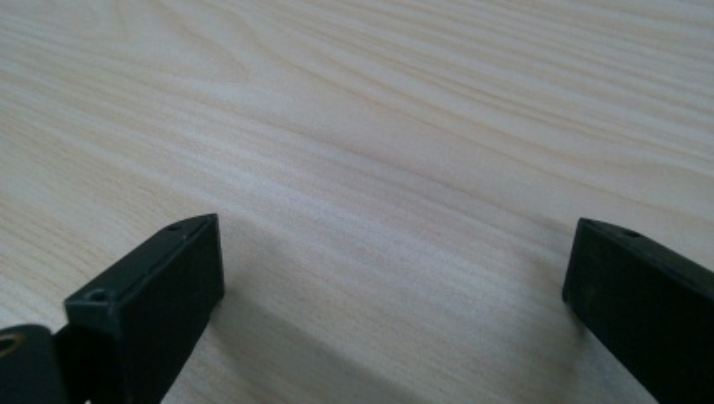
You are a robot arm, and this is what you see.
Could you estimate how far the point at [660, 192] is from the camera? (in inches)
4.4 inches.
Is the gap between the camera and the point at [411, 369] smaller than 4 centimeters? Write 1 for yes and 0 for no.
0
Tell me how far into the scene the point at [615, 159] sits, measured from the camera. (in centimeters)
11.8 centimeters.
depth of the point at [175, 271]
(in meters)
0.065 meters.
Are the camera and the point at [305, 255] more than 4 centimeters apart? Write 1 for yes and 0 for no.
1
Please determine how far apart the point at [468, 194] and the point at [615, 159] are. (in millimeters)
51 millimeters.
